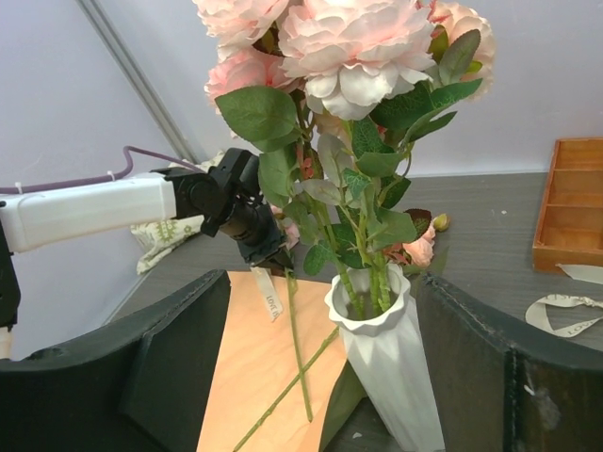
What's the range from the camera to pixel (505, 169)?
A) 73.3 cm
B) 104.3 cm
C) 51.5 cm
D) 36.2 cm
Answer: A
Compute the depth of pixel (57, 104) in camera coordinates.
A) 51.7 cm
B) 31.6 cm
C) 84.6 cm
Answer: C
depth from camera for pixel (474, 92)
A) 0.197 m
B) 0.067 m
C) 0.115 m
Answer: A
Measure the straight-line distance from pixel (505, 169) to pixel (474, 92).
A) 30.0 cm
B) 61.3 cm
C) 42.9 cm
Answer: B
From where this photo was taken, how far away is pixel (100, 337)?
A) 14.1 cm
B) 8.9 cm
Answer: B
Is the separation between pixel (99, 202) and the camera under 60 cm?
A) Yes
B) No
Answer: A
